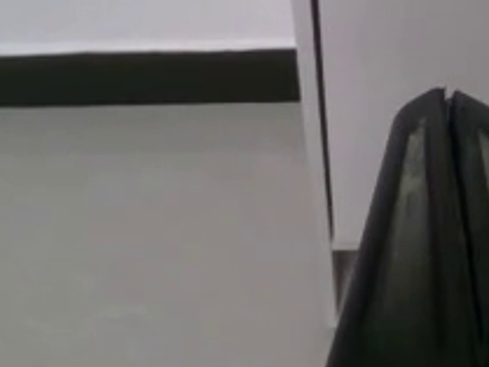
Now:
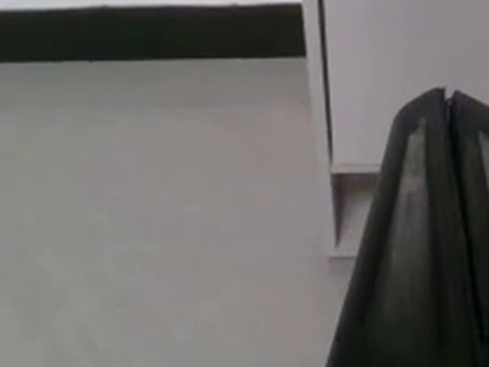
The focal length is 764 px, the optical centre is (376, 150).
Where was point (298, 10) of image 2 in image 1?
[293, 52]
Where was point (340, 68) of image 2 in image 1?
[338, 153]
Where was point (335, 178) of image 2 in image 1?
[336, 254]
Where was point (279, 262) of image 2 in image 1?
[274, 333]
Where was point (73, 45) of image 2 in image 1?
[58, 91]
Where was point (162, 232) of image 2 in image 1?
[150, 298]
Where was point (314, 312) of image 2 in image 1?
out of view
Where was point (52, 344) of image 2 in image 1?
out of view
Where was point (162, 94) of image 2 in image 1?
[152, 144]
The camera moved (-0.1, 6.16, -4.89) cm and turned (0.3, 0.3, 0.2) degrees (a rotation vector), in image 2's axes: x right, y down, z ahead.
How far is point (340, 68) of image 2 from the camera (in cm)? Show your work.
In image 1: (338, 153)
Lens distortion: small
Without the rotation = (338, 153) rotated by (-0.3, -0.3, -0.2) degrees = (334, 157)
Disparity in y = 157 - 68 = 89 px
Pixels from centre = 157 - 150 = 7 px
Depth = (focal length · move down - pixels from centre · move ahead) / disparity = (764 · 6.16 - 7 · (-4.89)) / 89 = (4706.24 - (-34.23)) / 89 = 4740.47 / 89 = 53.3 cm
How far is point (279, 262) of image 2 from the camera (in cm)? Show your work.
In image 1: (274, 333)
Lens distortion: small
Without the rotation = (274, 333) rotated by (-0.3, -0.3, -0.2) degrees = (270, 338)
Disparity in y = 338 - 262 = 76 px
Pixels from centre = 338 - 150 = 188 px
Depth = (focal length · move down - pixels from centre · move ahead) / disparity = (764 · 6.16 - 188 · (-4.89)) / 76 = (4706.24 - (-919.32)) / 76 = 5625.56 / 76 = 74.0 cm
